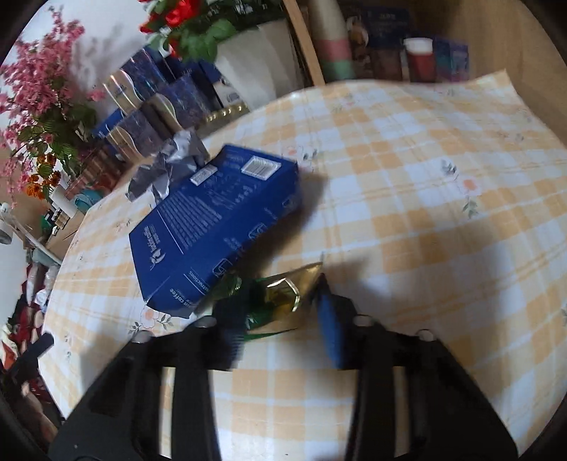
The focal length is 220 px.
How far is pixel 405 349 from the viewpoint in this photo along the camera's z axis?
6.0 cm

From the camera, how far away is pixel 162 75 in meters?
0.440

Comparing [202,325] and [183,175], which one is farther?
[183,175]

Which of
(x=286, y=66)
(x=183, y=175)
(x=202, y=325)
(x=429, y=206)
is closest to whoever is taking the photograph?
(x=202, y=325)

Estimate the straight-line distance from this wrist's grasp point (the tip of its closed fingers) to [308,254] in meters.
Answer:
0.039

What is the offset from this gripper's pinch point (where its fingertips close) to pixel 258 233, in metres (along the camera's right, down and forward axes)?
(-0.018, -0.032, 0.018)

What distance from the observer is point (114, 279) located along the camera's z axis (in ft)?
0.739

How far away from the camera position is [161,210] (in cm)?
19.3

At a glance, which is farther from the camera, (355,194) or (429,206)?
(355,194)

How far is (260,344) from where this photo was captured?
12.9 centimetres

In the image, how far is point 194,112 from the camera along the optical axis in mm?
558

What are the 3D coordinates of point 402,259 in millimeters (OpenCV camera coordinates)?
(80, 22, 132)

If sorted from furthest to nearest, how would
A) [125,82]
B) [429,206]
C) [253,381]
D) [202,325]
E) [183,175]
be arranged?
[125,82] > [183,175] > [429,206] > [253,381] > [202,325]

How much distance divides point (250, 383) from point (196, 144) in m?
0.209

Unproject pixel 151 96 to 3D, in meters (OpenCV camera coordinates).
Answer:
(-0.402, -0.396, 0.486)

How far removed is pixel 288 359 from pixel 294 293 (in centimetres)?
5.1

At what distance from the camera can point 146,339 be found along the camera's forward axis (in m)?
0.061

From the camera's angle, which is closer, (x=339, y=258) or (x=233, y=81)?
(x=339, y=258)

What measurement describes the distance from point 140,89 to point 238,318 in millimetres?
720

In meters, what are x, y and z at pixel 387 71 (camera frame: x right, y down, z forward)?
(0.218, -0.329, 0.336)

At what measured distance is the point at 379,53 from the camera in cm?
31.7

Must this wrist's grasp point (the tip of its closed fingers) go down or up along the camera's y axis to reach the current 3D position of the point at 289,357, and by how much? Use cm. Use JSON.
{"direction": "down", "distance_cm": 4.4}

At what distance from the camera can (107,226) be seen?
1.113 feet

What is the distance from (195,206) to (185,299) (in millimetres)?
80

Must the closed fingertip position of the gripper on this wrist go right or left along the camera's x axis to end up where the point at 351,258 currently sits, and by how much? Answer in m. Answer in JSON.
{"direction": "right", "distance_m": 0.046}

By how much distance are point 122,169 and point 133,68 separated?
407 millimetres

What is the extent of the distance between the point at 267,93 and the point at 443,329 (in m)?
0.432
